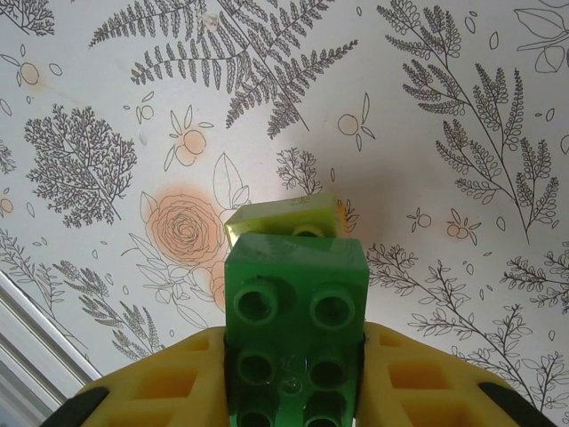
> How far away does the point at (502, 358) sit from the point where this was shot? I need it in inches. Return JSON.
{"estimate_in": 6.5}
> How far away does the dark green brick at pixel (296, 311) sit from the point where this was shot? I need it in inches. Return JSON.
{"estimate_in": 3.0}
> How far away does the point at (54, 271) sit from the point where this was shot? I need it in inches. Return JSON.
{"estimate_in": 7.5}
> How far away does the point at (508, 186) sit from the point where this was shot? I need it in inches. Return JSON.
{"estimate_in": 5.4}
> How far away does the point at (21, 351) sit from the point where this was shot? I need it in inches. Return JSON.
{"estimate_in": 8.6}
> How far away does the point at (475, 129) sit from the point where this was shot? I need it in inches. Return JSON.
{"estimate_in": 5.2}
